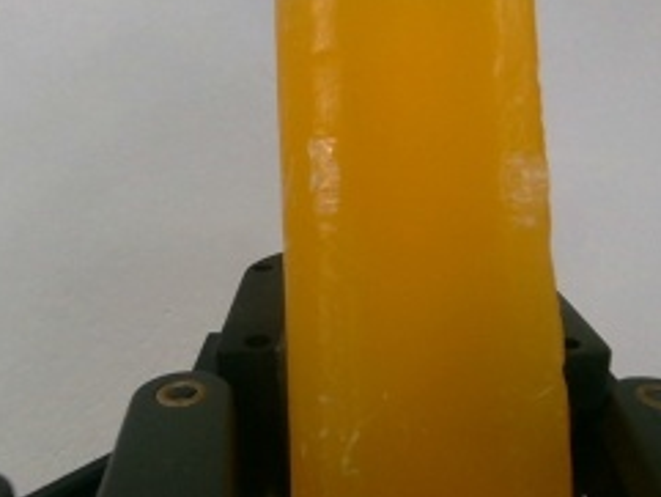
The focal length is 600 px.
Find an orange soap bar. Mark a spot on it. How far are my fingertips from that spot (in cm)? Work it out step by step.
Where the fingertips would meet: at (374, 293), depth ~ 10.8 cm
Orange soap bar: at (426, 394), depth ~ 7.3 cm
Forward = object depth - fingertip depth = 7.3 - 10.8 = -3.5 cm
Right of the fingertips ~ 0.5 cm
Down from the fingertips ~ 1.4 cm
Straight-line distance = sqrt(forward**2 + right**2 + down**2) = sqrt((-3.5)**2 + 0.5**2 + 1.4**2) = 3.8 cm
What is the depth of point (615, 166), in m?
0.19
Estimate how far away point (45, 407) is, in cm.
16.8
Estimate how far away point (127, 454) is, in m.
0.07
